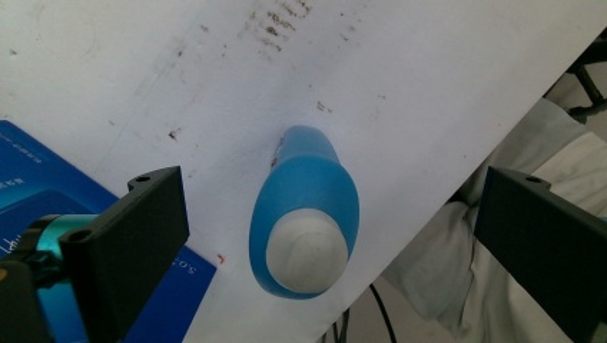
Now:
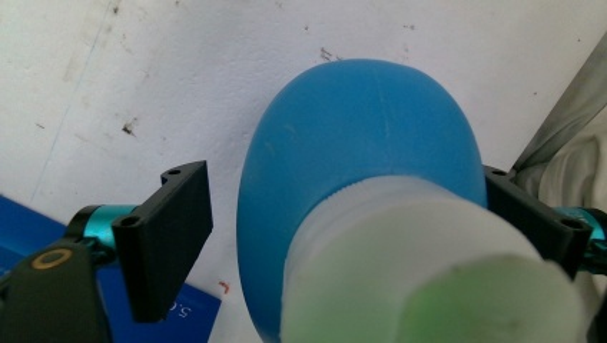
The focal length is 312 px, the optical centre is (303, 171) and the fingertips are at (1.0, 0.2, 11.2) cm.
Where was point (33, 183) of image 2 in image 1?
[98, 162]
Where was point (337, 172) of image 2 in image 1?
[294, 203]
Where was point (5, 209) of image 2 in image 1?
[76, 176]
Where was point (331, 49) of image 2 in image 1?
[325, 103]
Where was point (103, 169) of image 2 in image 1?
[149, 160]
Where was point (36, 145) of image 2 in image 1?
[106, 135]
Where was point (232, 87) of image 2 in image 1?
[251, 118]
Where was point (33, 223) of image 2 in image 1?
[95, 190]
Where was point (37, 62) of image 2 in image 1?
[119, 79]
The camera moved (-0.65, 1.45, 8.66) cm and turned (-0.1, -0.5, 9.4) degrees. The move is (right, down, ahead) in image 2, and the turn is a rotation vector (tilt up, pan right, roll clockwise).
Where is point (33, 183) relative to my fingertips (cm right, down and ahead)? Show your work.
Same point in image 1: (98, 162)
Lens distortion: small
Without the rotation = (98, 162) rotated by (0.1, 0.5, -9.4) degrees = (103, 195)
Disparity in x = 103 − 33 = 70 px
Pixels from centre = 103 − 303 = -200 px
Depth = (focal length × move right − pixels from centre × move ahead) / disparity = (312 × (-0.65) − (-200) × 8.66) / 70 = (-202.8 − (-1732)) / 70 = 1529.2 / 70 = 21.8 cm
Right of the camera ≈ -19.1 cm
Down from the camera ≈ 0.9 cm
From the fingertips = (right, down, depth) − fingertips = (-19.1, 0.9, 21.8) − (1.0, 0.2, 11.2) = (-20.1, 0.7, 10.6) cm
Between the fingers? no
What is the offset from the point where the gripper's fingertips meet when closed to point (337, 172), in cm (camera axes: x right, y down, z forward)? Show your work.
Same point in image 1: (294, 203)
Lens distortion: small
Without the rotation = (294, 203) rotated by (0.1, 0.5, -9.4) degrees = (302, 203)
Disparity in x = 302 − 337 = -35 px
Pixels from centre = 302 − 303 = -1 px
Depth = (focal length × move right − pixels from centre × move ahead) / disparity = (312 × (-0.65) − (-1) × 8.66) / (-35) = (-202.8 − (-8.66)) / (-35) = -194.14 / (-35) = 5.5 cm
Right of the camera = (x − centre x) × depth / focal length = (337 − 303) × 5.5 / 312 = 0.6 cm
Down from the camera = (y − centre y) × depth / focal length = (172 − 171) × 5.5 / 312 = 0.0 cm
From the fingertips = (right, down, depth) − fingertips = (0.6, 0.0, 5.5) − (1.0, 0.2, 11.2) = (-0.4, -0.2, -5.7) cm
Between the fingers? no
